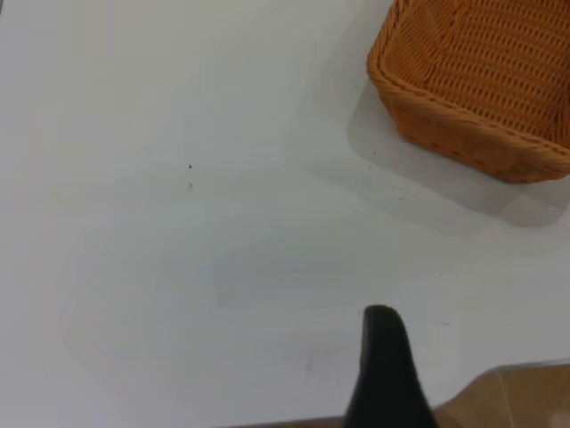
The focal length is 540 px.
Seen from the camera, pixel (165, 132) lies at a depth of 525 mm.
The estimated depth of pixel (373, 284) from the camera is 444 mm.
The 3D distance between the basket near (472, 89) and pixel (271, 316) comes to 287 mm.
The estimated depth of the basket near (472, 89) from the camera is 519 mm.
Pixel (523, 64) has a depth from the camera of 517 mm.
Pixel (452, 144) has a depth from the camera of 460 mm.
